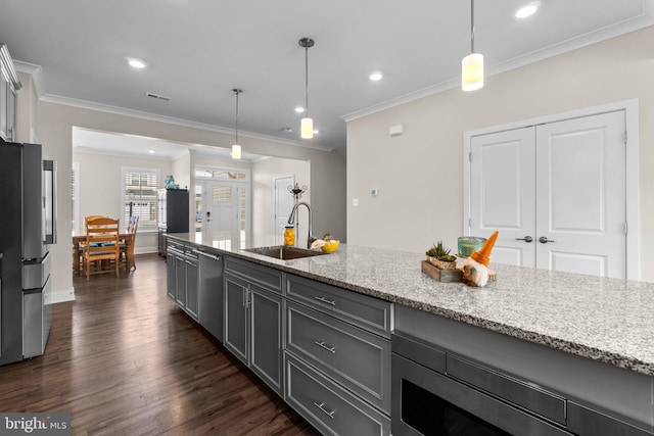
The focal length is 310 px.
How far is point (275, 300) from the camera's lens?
1.80m

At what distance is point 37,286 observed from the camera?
2404mm

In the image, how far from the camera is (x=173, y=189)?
7.09m

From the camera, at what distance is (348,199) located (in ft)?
16.0

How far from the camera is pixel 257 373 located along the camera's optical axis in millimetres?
2002

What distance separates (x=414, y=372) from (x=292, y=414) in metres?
1.05

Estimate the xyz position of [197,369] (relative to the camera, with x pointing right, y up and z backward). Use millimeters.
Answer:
(-956, -1119, -2283)

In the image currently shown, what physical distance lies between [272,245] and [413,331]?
5.80ft

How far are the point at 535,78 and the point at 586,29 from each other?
49 cm

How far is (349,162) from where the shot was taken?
16.0ft

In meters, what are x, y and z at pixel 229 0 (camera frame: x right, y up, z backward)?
(-0.69, 1.54, -2.18)

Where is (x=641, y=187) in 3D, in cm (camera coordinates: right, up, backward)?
(244, 24, -240)

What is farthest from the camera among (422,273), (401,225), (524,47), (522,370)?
(401,225)

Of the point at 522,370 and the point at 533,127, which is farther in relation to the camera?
the point at 533,127

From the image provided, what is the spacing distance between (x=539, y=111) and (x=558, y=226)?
3.57ft

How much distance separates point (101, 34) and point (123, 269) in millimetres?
4609

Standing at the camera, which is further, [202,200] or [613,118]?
[202,200]

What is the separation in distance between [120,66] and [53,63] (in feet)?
2.07

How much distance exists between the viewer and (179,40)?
2.69 metres

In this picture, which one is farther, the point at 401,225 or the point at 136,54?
the point at 401,225

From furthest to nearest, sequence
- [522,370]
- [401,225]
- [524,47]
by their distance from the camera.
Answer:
[401,225], [524,47], [522,370]

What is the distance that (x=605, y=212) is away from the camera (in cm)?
256

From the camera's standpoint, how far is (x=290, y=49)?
2.85 m
